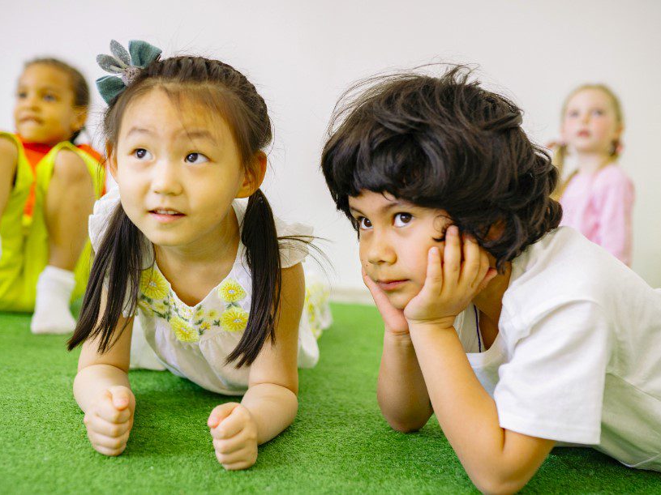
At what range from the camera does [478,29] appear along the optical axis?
248cm

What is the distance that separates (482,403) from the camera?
0.64m

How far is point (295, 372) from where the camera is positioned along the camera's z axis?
3.03ft

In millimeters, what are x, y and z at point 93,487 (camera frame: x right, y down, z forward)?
(-239, 242, 612)

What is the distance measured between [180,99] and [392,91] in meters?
0.27

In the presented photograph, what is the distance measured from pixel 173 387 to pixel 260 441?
328 mm

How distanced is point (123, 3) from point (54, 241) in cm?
132

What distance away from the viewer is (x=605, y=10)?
98.5 inches

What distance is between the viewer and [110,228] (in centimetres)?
89

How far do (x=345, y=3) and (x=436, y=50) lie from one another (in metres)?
0.41

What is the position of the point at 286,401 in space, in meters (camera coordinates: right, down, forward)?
(-0.06, 0.21, 0.84)

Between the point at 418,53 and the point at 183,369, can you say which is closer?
the point at 183,369

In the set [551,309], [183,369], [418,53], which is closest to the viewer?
[551,309]

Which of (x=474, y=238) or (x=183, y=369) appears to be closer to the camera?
(x=474, y=238)

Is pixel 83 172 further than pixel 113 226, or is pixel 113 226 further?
pixel 83 172

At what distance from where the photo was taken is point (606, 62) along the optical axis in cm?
252

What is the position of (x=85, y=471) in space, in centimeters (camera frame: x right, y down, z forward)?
(-26, 24, 65)

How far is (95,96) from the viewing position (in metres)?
2.04

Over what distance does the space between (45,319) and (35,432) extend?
2.28ft

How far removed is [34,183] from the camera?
1.60 meters

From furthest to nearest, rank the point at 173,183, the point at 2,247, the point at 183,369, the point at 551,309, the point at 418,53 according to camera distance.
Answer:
the point at 418,53, the point at 2,247, the point at 183,369, the point at 173,183, the point at 551,309

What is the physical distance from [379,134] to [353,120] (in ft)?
0.19

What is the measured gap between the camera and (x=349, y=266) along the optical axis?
2.48 metres
